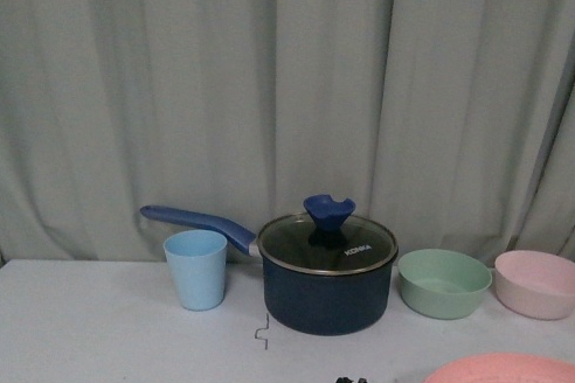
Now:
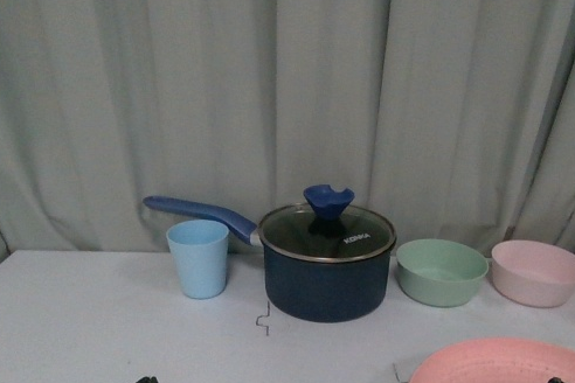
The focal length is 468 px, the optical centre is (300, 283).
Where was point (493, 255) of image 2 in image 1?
[497, 265]
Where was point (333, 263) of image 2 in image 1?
[333, 275]
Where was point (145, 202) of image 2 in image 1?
[142, 212]
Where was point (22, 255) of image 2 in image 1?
[17, 265]
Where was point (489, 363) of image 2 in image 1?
[493, 379]
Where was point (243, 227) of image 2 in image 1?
[242, 237]
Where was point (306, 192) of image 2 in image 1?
[306, 202]
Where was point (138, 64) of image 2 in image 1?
[135, 72]
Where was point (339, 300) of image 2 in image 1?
[340, 313]
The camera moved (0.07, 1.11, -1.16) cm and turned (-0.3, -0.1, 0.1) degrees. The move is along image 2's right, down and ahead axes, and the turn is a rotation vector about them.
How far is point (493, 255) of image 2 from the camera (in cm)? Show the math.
In image 1: (497, 265)
Lens distortion: small
With the camera's turn undone = (497, 265) rotated by (0.3, 0.1, -0.1) degrees = (498, 262)
Parallax in y = 262 - 255 = 7 px, too small to triangulate
Depth by eye ≈ 63.0 cm
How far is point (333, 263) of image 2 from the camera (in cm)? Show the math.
In image 1: (333, 275)
Lens distortion: small
With the camera's turn undone = (333, 275) rotated by (0.3, 0.1, -0.1) degrees = (334, 272)
Parallax in y = 272 - 263 = 9 px, too small to triangulate
Depth by eye ≈ 50.8 cm
